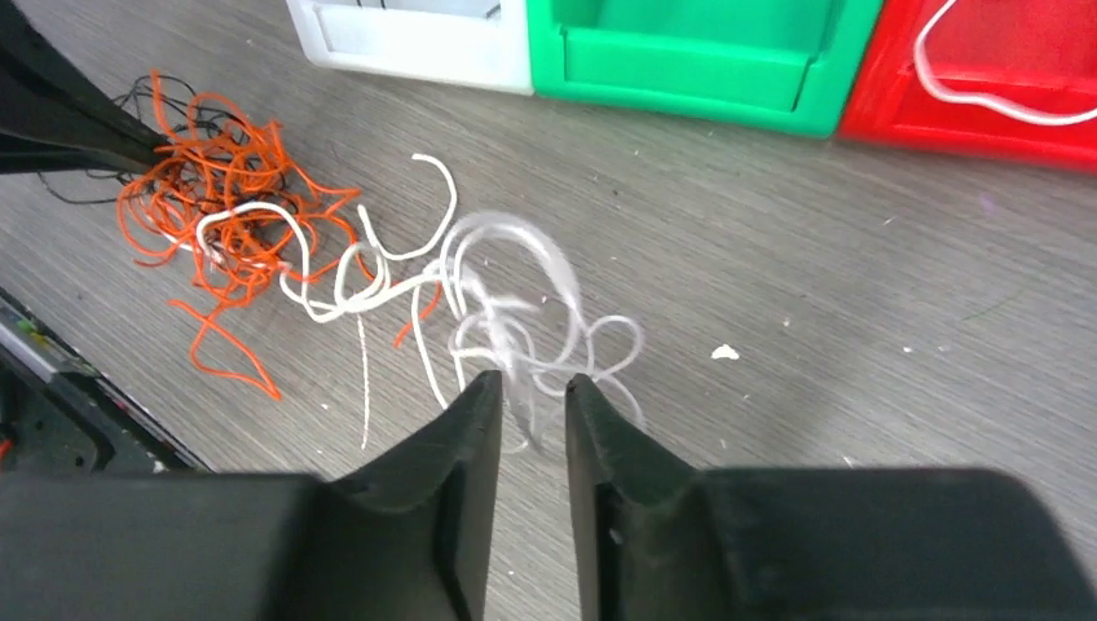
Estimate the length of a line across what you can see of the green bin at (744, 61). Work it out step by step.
True size ≈ 11.9 cm
Opposite edges: (532, 67), (857, 67)
Size in the image = 857 − 532 = 325 px
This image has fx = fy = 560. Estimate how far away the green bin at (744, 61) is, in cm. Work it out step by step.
Depth = focal length × true size ÷ size in the image = 560 × 11.9 ÷ 325 = 20.5 cm
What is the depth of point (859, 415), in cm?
21.8
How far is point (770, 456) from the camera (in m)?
0.23
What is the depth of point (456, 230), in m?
0.28
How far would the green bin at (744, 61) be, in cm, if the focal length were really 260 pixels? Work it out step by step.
Depth = focal length × true size ÷ size in the image = 260 × 11.9 ÷ 325 = 9.5 cm
